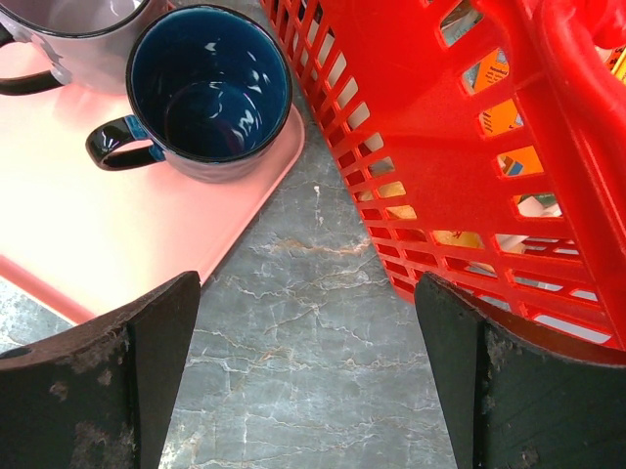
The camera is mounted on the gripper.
Side of the gripper the navy mug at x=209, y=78 is on (as seen in the image): left
The sideways direction that takes the gripper away from the red basket at x=377, y=68 is left.
depth from camera, the navy mug vs the red basket at x=377, y=68: farther
